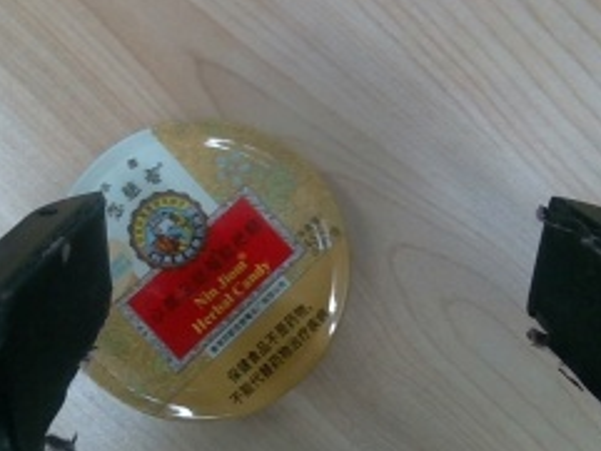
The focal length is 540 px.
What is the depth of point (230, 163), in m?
0.13
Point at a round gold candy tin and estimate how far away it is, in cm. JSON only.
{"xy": [228, 237], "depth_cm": 12.6}
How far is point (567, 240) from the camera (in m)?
0.09
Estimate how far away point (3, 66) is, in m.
0.15
